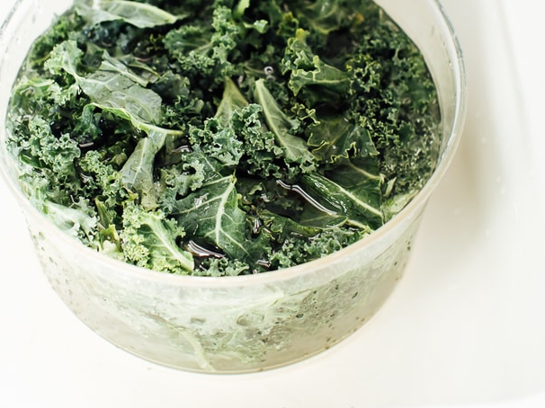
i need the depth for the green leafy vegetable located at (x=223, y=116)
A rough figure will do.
approximately 73 centimeters

